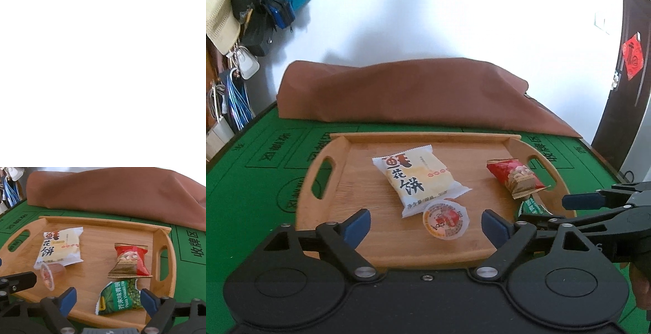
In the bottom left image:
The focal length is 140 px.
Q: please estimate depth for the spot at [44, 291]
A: about 22.7 cm
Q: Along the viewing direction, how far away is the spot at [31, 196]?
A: about 54.2 cm
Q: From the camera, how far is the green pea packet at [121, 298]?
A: about 18.7 cm
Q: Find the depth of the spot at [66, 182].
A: about 47.3 cm
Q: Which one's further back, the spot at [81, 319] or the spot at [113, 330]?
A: the spot at [81, 319]
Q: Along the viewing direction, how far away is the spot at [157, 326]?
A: about 5.8 cm
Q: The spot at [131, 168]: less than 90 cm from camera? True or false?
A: true
